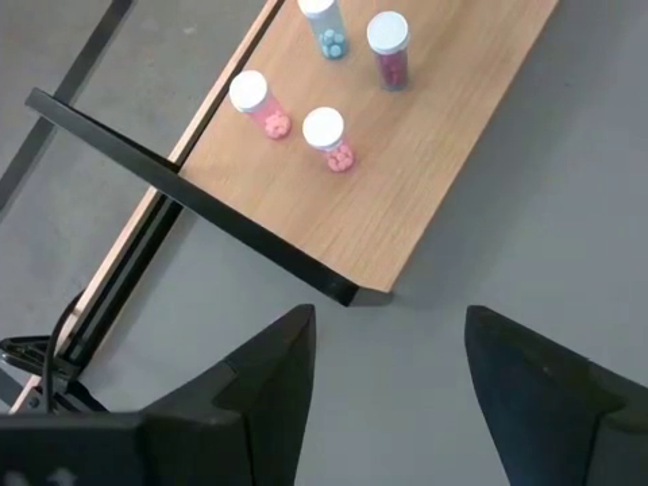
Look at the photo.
**Question:** Suppose a pointer is wrongly resting on the small pink bottle at (250, 96) instead of the white cap at (389, 35). To fix it, should it slide right or left in the picture?
**Answer:** right

**Question:** If someone looked at this image through the back of the sheet, on which side of the white cap at (389, 35) would they see the small pink bottle at (250, 96), right or left?
**Answer:** right

